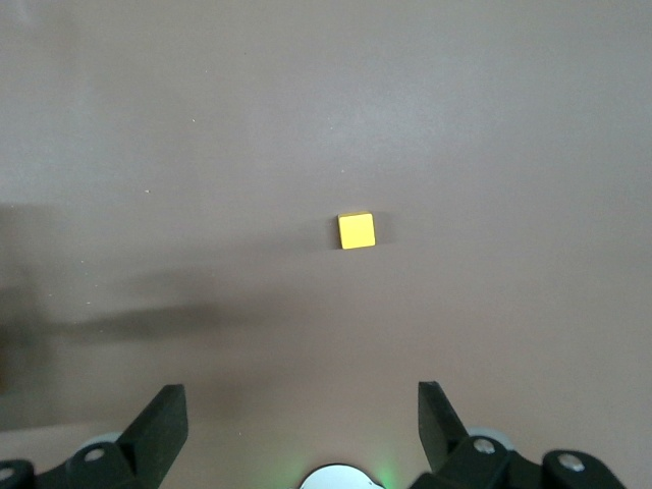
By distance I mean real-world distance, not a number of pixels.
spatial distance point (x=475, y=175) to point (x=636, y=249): 30.5 cm.
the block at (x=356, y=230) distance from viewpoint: 61.3 cm.
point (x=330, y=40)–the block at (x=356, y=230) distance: 29.0 cm.
